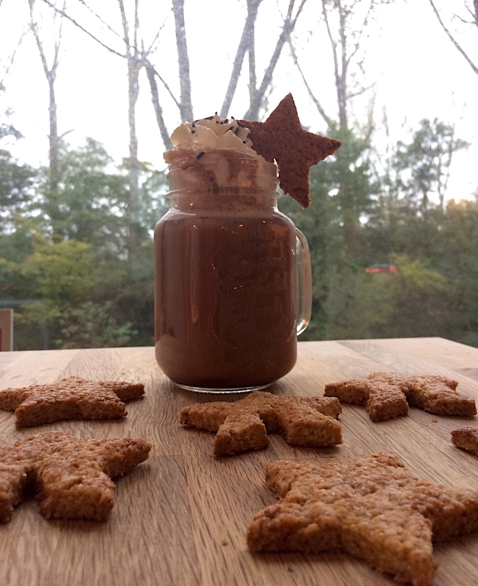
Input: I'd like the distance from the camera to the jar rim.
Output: In camera coordinates, the jar rim has a depth of 407mm.
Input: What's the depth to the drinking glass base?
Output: In this image, the depth of the drinking glass base is roughly 422mm.
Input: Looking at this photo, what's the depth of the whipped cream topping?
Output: The range from the camera to the whipped cream topping is 409mm.
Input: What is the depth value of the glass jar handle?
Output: Along the camera's viewing axis, the glass jar handle is 486mm out.
